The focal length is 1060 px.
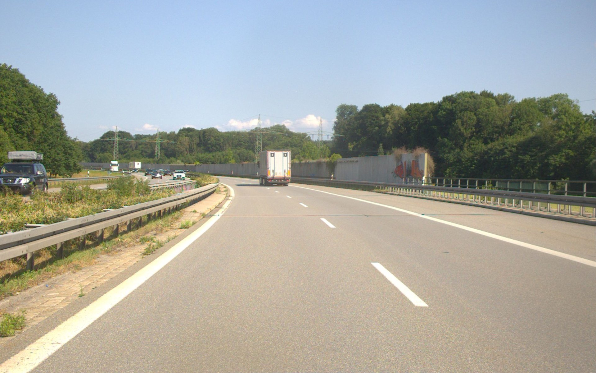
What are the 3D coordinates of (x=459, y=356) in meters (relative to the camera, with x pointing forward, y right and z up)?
(8.86, 1.36, -1.44)

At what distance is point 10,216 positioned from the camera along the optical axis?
1542 cm

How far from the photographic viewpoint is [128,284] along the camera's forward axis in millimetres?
14457

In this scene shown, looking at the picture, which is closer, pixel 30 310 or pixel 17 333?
pixel 17 333

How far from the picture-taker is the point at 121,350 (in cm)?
924

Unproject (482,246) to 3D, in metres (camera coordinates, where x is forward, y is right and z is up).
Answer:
(22.05, 3.88, -1.32)

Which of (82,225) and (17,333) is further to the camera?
(82,225)

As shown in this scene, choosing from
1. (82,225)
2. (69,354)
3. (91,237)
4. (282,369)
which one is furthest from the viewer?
(91,237)

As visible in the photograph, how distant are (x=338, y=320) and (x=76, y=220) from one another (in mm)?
5977

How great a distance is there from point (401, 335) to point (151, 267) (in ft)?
25.3

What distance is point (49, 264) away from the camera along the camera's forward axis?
15897mm

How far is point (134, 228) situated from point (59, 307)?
13324 millimetres

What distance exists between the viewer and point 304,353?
29.3 feet

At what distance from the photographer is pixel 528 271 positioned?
16.6 metres

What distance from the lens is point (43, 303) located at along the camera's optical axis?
1274 centimetres

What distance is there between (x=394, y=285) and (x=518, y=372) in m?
6.34

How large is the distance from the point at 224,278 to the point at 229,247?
625 cm

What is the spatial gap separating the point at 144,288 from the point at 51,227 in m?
1.45

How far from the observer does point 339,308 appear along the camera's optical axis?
1202 cm

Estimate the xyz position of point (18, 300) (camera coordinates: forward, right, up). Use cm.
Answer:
(1263, -330, -139)

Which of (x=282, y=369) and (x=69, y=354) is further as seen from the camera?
(x=69, y=354)

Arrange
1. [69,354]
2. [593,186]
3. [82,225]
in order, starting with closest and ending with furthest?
1. [69,354]
2. [82,225]
3. [593,186]

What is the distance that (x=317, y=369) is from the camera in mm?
8355
